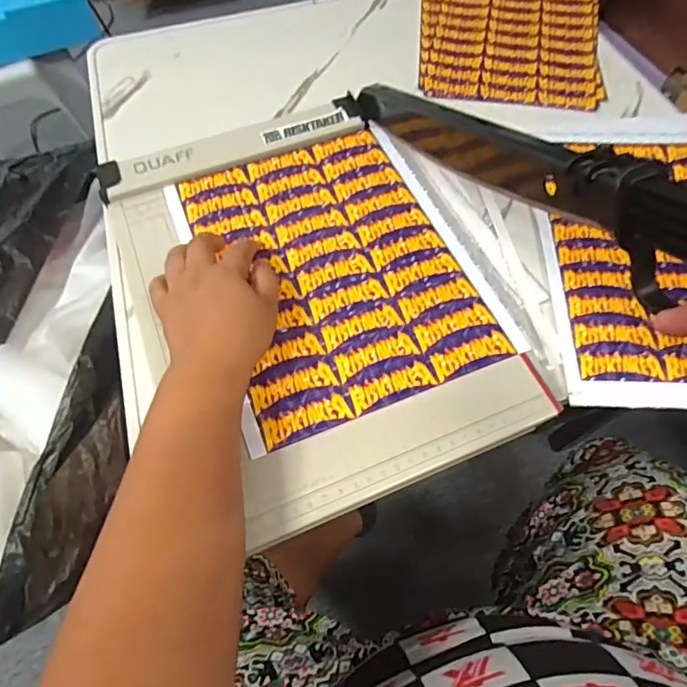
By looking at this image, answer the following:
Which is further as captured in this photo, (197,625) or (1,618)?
(1,618)

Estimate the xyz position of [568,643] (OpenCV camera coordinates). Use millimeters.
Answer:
(144, 193, 317)

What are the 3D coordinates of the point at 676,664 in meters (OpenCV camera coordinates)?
(0.233, 0.224, 0.344)

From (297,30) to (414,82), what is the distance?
0.173m

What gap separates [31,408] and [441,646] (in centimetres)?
38.5

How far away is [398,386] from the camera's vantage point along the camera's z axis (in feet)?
1.126

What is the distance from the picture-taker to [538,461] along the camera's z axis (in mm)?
860

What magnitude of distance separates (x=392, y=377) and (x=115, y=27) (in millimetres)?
1657

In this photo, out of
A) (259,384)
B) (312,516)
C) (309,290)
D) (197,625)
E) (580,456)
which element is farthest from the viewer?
(580,456)

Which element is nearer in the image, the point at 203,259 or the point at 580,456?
the point at 203,259

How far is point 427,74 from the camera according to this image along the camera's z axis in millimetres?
549

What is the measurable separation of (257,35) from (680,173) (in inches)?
19.17

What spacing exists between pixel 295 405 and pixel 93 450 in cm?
18.8

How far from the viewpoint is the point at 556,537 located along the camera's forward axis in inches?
17.90

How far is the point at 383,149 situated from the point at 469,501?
61.3 centimetres

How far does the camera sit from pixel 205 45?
0.585m

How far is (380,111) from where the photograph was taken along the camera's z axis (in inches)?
18.42

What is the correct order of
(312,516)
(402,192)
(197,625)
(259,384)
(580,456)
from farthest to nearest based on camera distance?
(580,456) > (402,192) > (259,384) > (312,516) > (197,625)

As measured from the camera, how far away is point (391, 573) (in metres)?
0.770

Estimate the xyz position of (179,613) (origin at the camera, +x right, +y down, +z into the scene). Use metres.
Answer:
(-0.075, 0.123, 0.225)

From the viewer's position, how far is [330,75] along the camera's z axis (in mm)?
556

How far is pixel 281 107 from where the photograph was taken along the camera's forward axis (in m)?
0.537

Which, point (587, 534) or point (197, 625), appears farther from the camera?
point (587, 534)
